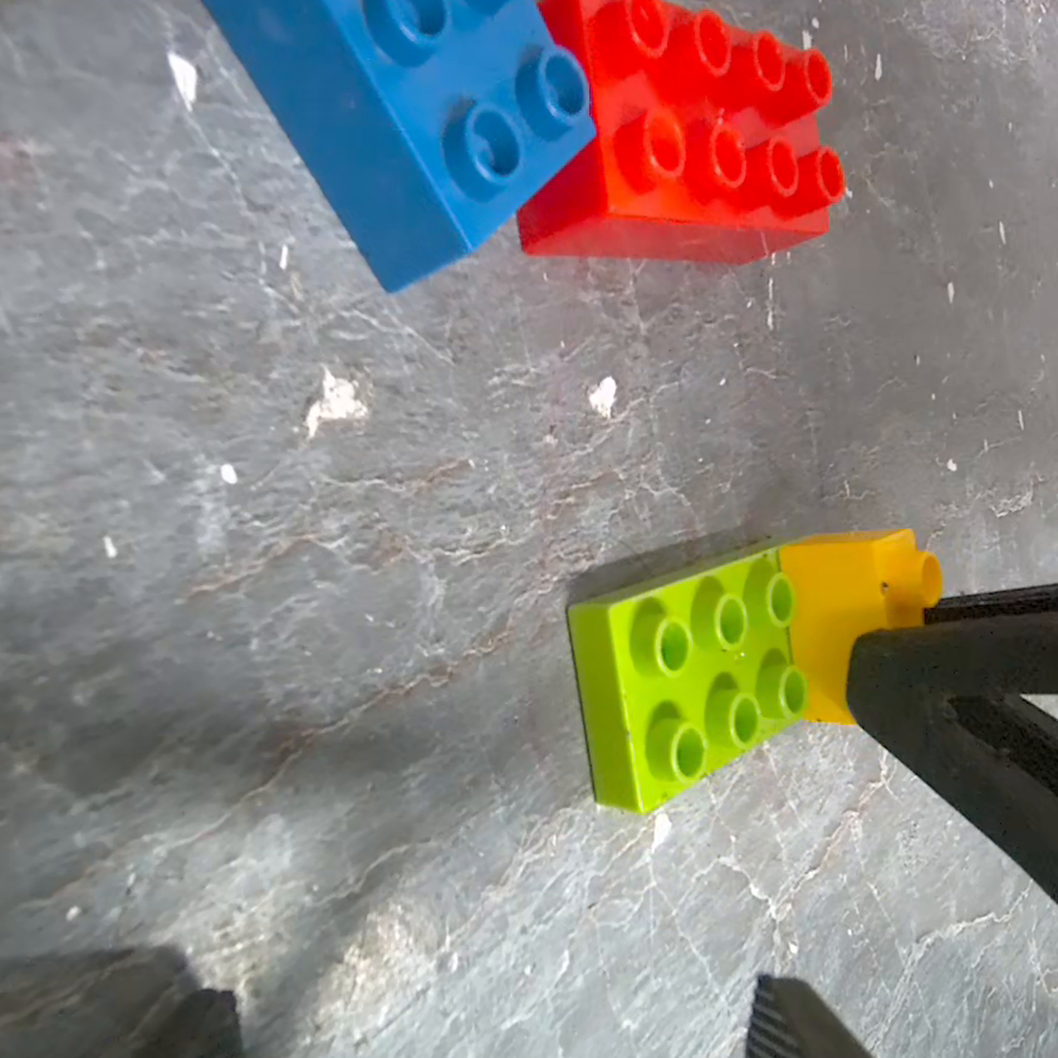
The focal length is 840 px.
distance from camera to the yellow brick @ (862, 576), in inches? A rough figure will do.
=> About 6 inches
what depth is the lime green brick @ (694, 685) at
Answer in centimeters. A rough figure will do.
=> About 14 centimeters
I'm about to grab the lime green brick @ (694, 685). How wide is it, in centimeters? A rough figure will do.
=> About 3 centimeters
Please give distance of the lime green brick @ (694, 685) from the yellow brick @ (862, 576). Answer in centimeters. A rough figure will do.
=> About 3 centimeters
